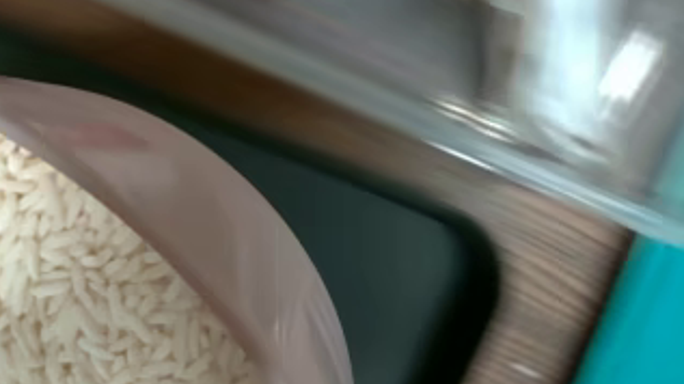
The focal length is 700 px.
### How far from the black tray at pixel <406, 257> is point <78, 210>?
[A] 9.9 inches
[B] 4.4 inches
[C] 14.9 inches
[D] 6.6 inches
D

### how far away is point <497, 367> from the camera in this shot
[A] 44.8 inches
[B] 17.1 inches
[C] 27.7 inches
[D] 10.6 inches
D

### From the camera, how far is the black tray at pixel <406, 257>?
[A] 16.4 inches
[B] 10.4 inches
B

